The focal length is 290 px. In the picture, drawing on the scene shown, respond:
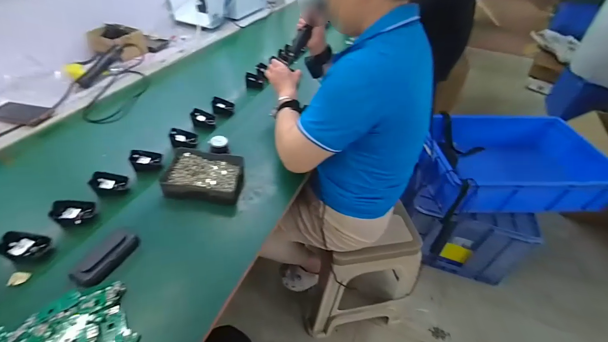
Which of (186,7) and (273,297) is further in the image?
(186,7)

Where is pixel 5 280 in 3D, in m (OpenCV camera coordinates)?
(-0.493, 0.181, 0.471)

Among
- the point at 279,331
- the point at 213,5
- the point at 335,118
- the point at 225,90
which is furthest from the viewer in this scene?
the point at 225,90

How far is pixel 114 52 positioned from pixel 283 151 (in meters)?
0.779

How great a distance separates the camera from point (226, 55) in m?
1.430

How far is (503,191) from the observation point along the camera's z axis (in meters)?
1.060

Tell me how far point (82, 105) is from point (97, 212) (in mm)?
441

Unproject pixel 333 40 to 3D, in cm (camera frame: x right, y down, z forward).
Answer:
(8.9, -39.4, 86.1)

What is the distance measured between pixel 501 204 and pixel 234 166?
40.55 inches

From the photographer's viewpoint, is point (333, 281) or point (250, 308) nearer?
point (333, 281)

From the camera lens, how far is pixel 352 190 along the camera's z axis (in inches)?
27.17

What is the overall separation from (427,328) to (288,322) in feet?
1.855

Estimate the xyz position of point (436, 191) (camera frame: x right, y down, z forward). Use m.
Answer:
(0.526, 0.082, 1.137)

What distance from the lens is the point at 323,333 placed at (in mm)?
1108

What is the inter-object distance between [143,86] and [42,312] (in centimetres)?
72.8

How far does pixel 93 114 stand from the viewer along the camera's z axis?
81.3cm

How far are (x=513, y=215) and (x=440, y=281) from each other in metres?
0.407

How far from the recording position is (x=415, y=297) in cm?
129.8

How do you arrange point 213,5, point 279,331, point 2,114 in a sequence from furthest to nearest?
point 213,5 → point 279,331 → point 2,114

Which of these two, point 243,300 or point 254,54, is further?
point 254,54

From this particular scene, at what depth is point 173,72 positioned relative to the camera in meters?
1.076

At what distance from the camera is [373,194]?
2.248 feet

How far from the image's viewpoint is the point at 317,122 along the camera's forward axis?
600mm
